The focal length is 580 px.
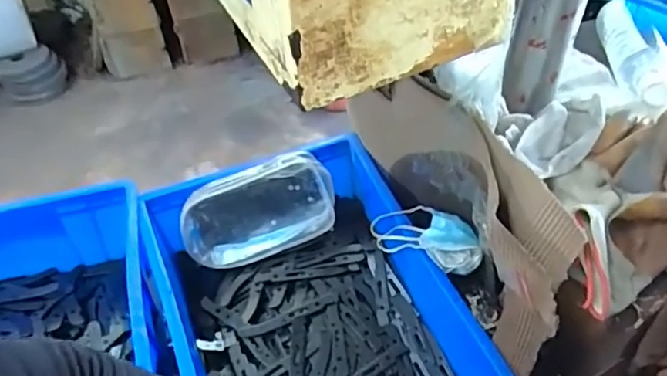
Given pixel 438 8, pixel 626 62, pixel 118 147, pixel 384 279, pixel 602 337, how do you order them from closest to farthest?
pixel 438 8 < pixel 602 337 < pixel 626 62 < pixel 384 279 < pixel 118 147

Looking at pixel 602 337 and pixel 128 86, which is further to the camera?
pixel 128 86

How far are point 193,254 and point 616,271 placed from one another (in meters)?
0.52

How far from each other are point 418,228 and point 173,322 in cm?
29.6

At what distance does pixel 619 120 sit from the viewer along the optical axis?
536mm

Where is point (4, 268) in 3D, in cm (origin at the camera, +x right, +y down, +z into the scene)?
(-42.7, 10.5, 79.8)

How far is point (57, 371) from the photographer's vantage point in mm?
314

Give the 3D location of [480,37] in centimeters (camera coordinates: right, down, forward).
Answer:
(12.2, -12.4, 47.1)

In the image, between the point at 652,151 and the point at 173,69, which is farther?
the point at 173,69

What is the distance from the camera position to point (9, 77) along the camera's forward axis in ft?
6.71

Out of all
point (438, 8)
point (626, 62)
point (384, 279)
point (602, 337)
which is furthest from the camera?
point (384, 279)

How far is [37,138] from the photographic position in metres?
2.07

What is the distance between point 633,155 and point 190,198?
52.5 centimetres

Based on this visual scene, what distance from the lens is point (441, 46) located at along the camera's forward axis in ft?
1.50

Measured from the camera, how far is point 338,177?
84.9cm

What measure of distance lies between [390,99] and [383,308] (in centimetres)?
26.1

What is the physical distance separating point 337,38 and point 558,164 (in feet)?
0.83

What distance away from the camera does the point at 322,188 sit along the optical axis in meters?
0.77

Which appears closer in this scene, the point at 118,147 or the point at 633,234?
the point at 633,234

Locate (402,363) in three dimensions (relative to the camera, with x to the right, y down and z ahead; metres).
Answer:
(0.081, 0.204, 0.668)

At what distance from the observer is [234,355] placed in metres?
0.69

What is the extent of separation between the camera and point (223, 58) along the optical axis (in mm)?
2137

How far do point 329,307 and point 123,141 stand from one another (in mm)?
1522
